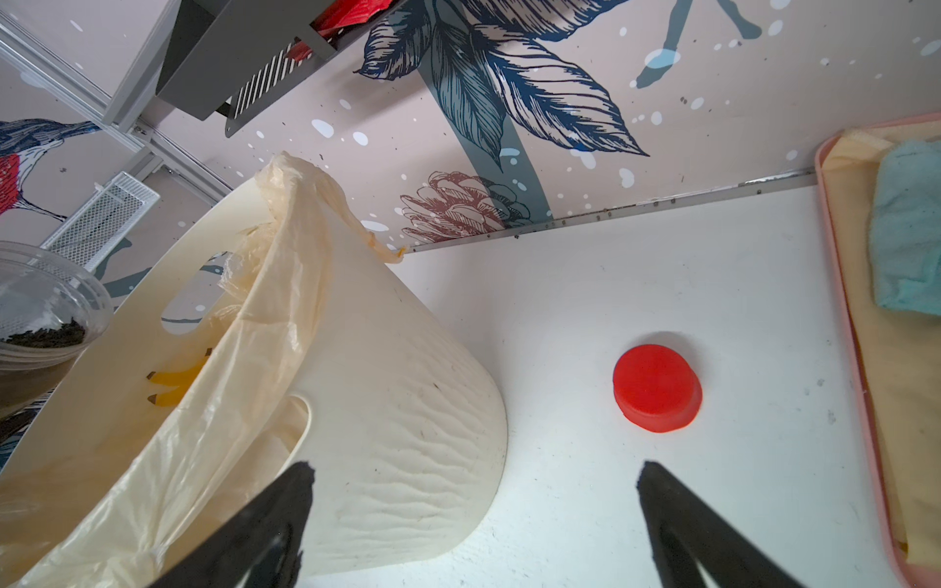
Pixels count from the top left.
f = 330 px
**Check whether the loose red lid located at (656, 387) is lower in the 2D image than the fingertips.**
no

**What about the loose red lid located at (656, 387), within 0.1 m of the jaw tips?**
no

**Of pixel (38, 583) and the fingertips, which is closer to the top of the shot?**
the fingertips

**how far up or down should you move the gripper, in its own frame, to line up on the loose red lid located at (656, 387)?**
down 0.113 m

